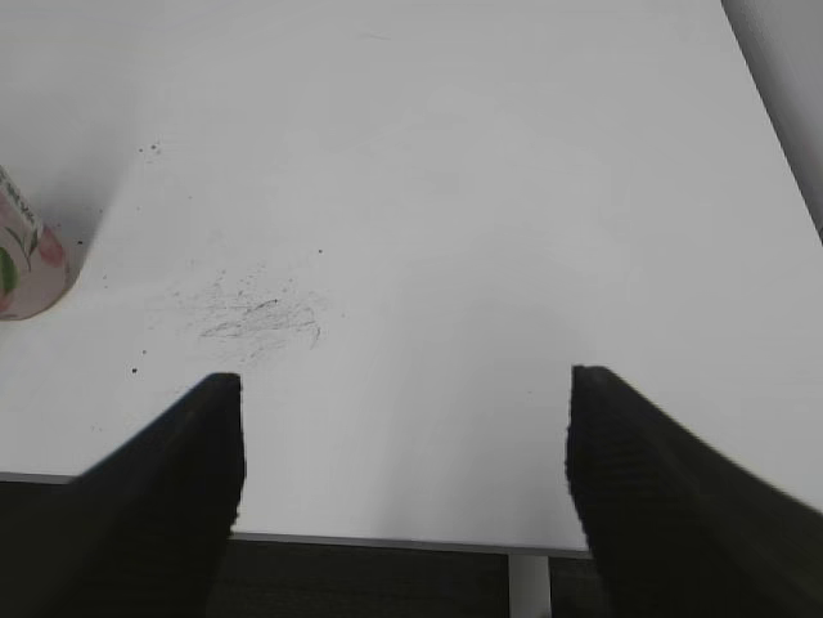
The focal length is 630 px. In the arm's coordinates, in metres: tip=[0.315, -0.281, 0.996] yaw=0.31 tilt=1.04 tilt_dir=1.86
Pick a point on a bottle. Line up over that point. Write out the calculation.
Bottle: pixel (32, 254)
Spot straight below the gripper: (386, 607)
Offset right in the image ≈ -0.206 m
Offset up in the image ≈ 0.182 m
Image right, in the arm's axes = (cos(yaw), sin(yaw)) = (cos(0.31), sin(0.31)) = (0.952, 0.305)
Image up, in the arm's axes = (-sin(yaw), cos(yaw)) = (-0.305, 0.952)
Move = offset right · image right + offset up · image up = -0.206 · (0.952, 0.305) + 0.182 · (-0.305, 0.952) = (-0.252, 0.110) m
New position = tip + move = (0.315, -0.281) + (-0.252, 0.110) = (0.063, -0.171) m
Distance to move = √((-0.252)² + 0.110²) = 0.275 m
Already lined up (within 0.02 m)? 0.275 ≥ 0.02, so no
